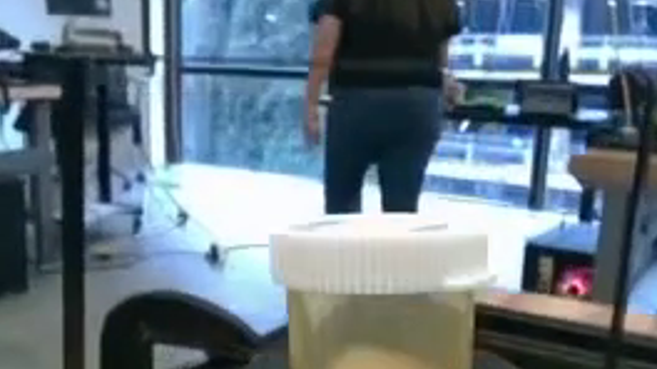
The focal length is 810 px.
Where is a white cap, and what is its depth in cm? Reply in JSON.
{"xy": [384, 253], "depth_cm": 9.5}
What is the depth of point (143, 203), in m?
4.69
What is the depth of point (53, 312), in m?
3.09
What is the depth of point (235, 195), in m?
4.99
